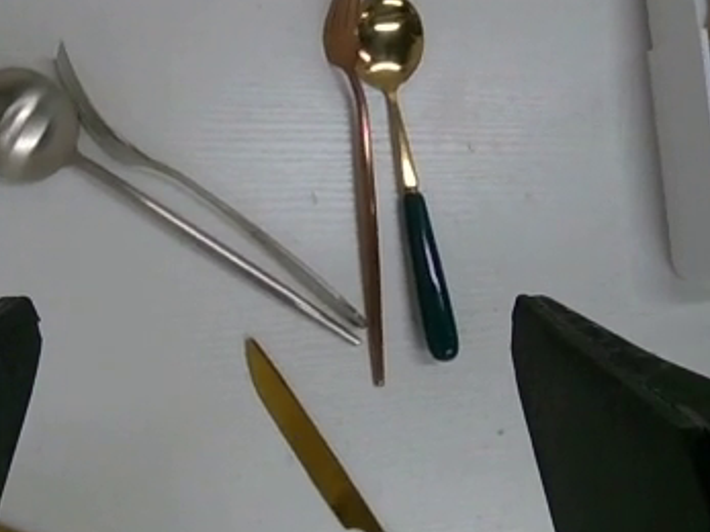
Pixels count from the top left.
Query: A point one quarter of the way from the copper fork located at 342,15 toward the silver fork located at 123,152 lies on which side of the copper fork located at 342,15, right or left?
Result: left
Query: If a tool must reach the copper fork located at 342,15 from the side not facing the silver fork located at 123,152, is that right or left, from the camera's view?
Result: right
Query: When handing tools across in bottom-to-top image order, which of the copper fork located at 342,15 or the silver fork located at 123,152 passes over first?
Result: the silver fork
